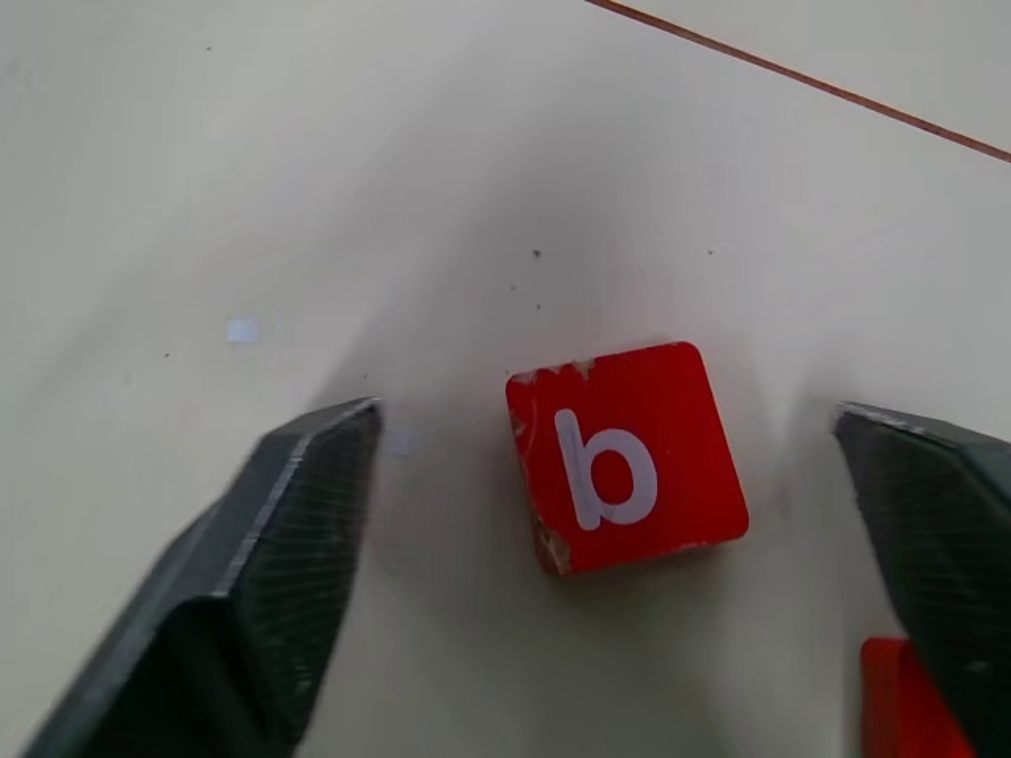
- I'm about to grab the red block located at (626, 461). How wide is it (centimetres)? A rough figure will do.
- approx. 3 cm
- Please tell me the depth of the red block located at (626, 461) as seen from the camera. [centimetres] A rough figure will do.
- approx. 9 cm
